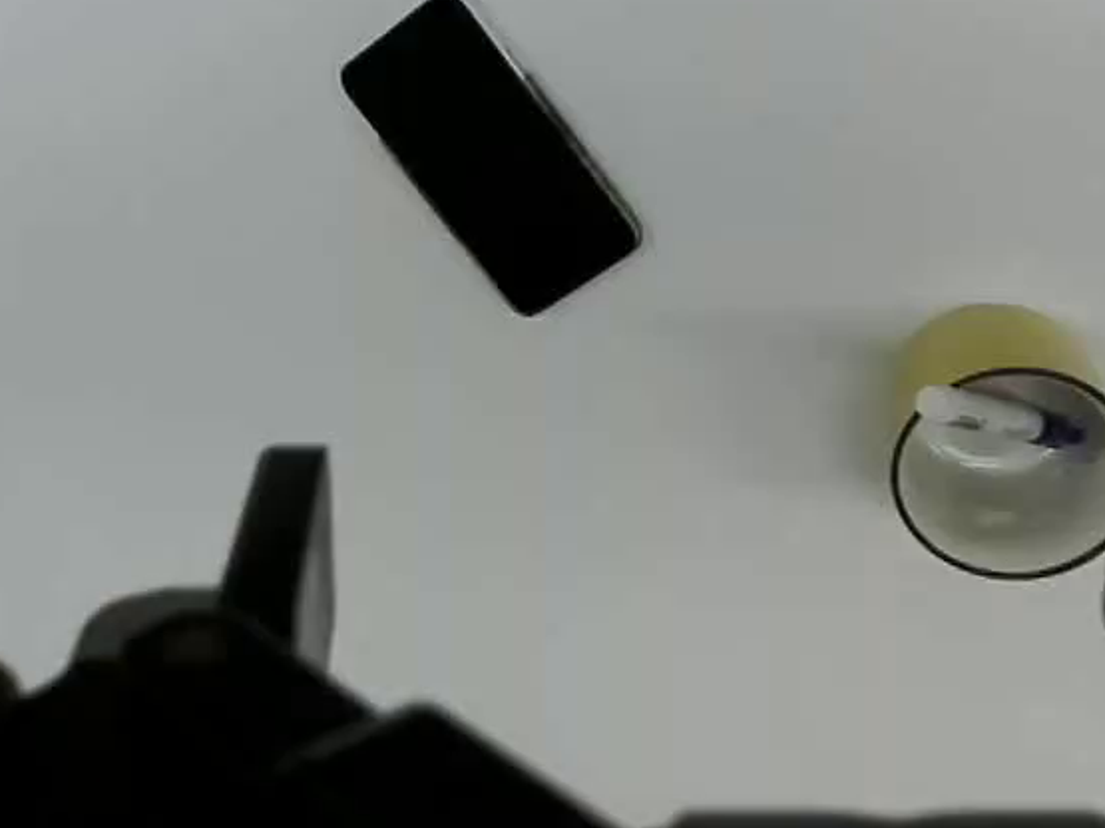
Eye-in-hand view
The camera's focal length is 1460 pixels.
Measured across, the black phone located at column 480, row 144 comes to 73 mm.
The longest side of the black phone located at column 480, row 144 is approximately 148 mm.
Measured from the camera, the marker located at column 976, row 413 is 583 mm away.
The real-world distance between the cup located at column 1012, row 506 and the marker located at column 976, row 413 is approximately 81 mm.
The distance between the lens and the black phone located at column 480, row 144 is 667 mm.
